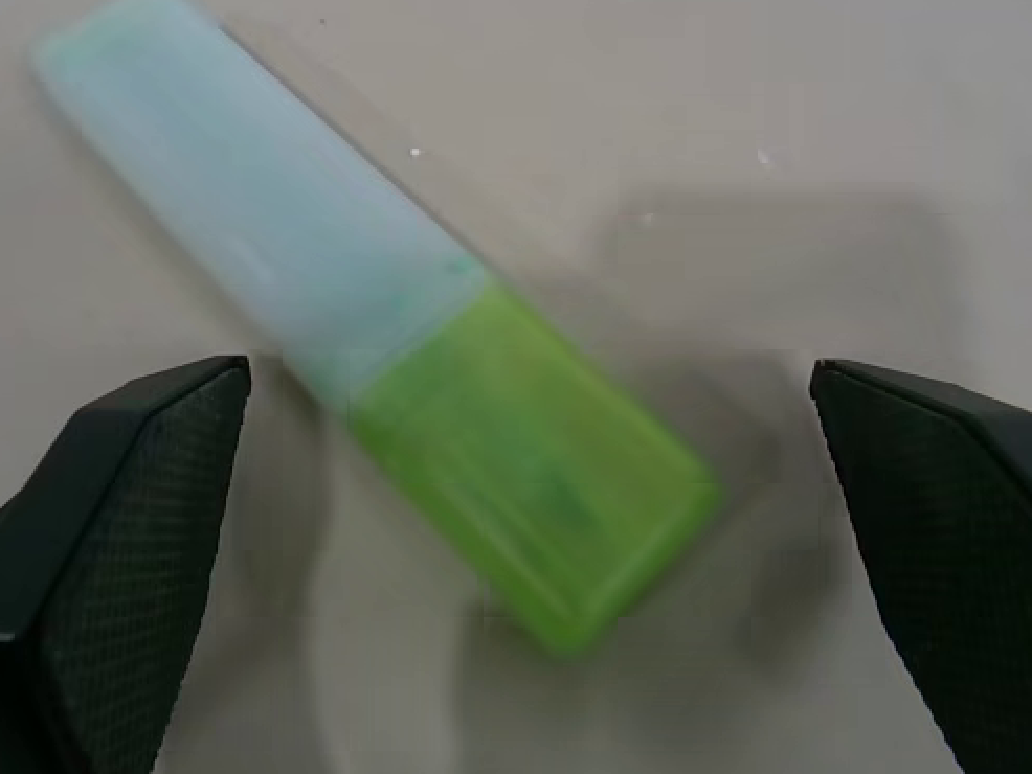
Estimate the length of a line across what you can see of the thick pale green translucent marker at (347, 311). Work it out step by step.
True size ≈ 2.7 cm
Opposite edges: (293, 366), (435, 224)
Size in the image = √((435 - 293)² + (366 - 224)²) = 201 px
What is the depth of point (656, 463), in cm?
9.6
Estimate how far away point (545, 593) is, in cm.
8.9
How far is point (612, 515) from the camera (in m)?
0.093
